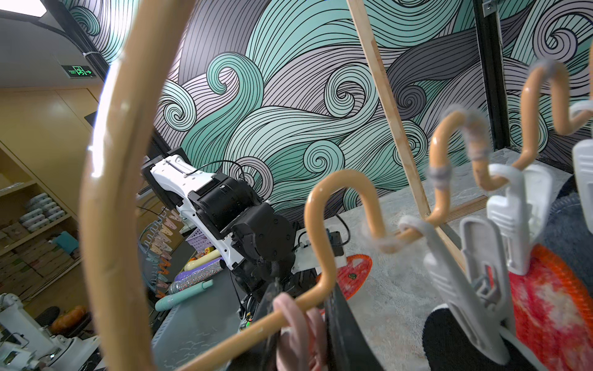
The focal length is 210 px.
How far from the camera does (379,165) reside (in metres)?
0.727

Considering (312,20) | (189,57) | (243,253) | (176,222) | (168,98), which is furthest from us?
(176,222)

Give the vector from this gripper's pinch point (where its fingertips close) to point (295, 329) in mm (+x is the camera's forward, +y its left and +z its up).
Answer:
(-21, 3, 2)

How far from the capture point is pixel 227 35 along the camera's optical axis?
2.017ft

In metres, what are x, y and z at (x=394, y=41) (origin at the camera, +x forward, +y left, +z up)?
(0.583, -0.260, 0.369)

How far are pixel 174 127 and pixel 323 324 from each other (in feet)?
2.775

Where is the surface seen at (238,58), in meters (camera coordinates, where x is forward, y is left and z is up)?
(0.637, 0.193, 0.355)

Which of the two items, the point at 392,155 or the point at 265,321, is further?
the point at 392,155

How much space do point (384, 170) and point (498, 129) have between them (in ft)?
1.091

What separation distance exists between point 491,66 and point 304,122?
1.745 feet

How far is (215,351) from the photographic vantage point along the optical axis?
0.061 meters

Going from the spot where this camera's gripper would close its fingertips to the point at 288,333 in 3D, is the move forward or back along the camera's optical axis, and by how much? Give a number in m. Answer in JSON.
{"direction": "back", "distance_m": 0.019}

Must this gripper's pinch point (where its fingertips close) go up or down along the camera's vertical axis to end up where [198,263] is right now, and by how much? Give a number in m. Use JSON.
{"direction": "down", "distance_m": 0.269}

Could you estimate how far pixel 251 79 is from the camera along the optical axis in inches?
25.83

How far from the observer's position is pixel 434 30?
1.851 feet

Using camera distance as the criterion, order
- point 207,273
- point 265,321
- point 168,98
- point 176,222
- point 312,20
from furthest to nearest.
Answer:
point 176,222
point 207,273
point 168,98
point 312,20
point 265,321

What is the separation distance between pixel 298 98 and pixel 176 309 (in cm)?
86.3

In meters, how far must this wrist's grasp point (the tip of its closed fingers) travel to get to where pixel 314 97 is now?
0.643

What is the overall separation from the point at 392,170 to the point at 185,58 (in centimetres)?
75.9

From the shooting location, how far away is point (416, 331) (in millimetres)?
364

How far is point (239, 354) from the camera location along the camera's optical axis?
0.062 meters

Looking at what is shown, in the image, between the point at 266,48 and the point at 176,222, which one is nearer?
the point at 266,48

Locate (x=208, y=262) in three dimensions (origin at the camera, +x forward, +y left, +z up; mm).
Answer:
(888, 399, -313)

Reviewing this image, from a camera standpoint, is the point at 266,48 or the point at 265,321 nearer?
the point at 265,321

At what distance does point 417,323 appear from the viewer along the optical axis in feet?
1.223

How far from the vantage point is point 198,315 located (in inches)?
28.18

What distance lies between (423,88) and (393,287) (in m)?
0.528
